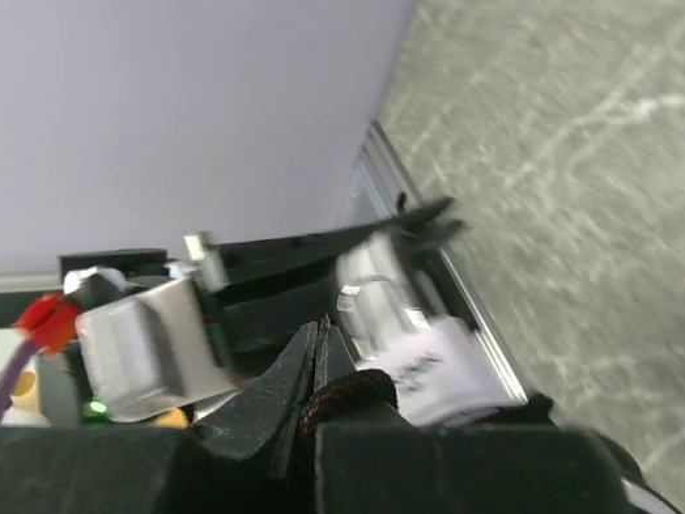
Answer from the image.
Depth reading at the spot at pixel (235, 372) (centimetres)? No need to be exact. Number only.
23
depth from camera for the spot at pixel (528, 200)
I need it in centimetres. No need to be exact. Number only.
51
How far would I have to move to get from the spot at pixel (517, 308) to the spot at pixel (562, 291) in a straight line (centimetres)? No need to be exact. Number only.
7
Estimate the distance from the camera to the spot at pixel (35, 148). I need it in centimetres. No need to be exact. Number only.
70
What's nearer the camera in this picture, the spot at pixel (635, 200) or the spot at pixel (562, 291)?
spot at pixel (635, 200)
